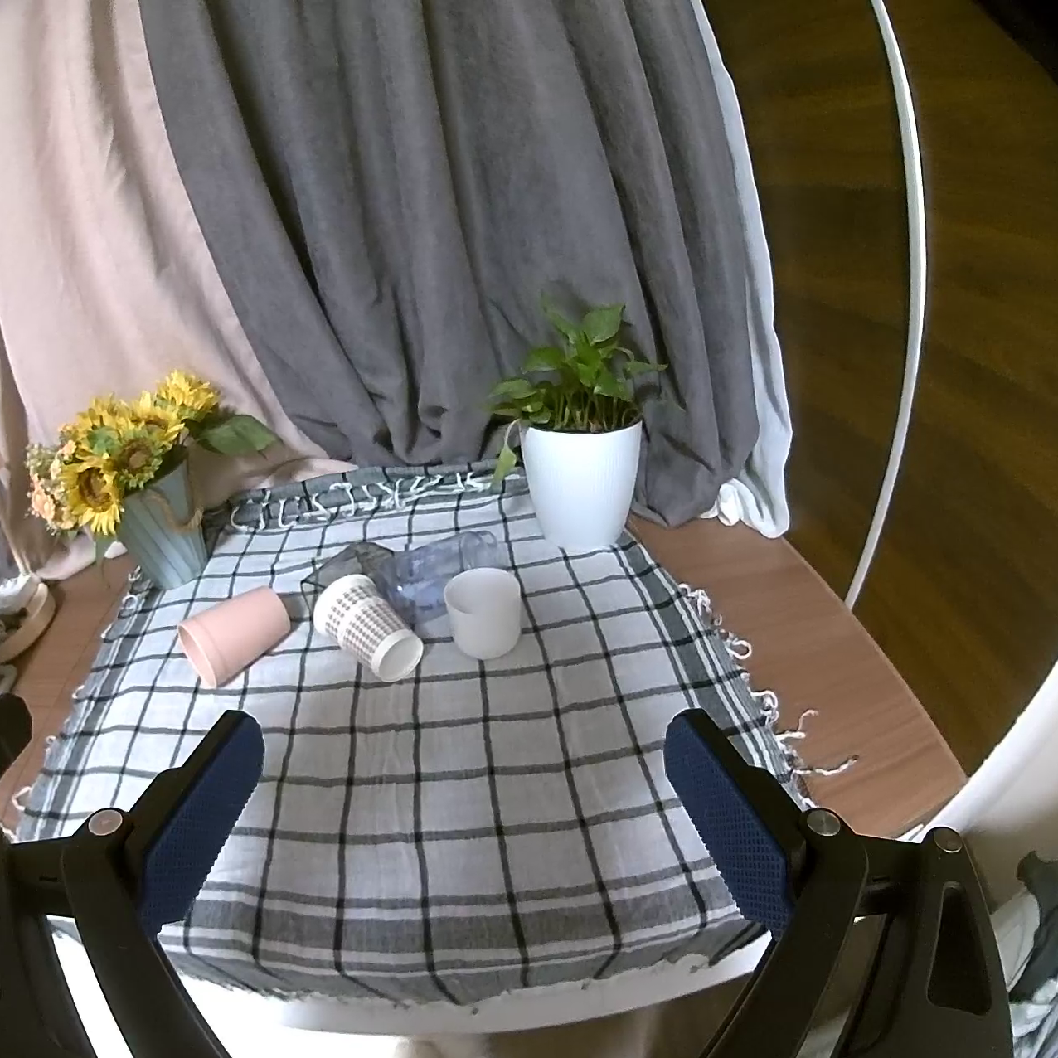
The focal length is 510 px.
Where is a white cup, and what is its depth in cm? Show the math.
Location: (480, 600)
Opposite edges: (477, 568), (497, 657)
Size in pixels = √((497 − 477)² + (657 − 568)²) = 91 px
Actual size ≈ 8.3 cm
Depth = focal length × actual size ÷ size in pixels = 510 × 8.3 ÷ 91 = 46.5 cm
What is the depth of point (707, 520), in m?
0.613
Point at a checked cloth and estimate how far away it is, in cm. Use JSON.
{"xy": [462, 832], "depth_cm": 32.6}
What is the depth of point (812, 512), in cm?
49.8
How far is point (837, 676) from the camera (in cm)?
38.2
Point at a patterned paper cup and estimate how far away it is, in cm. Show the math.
Location: (351, 612)
Opposite edges: (328, 588), (410, 671)
Size in pixels = √((410 − 328)² + (671 − 588)²) = 117 px
Actual size ≈ 10.8 cm
Depth = focal length × actual size ÷ size in pixels = 510 × 10.8 ÷ 117 = 47.1 cm
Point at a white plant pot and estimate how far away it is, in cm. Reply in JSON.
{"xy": [581, 477], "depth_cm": 51.8}
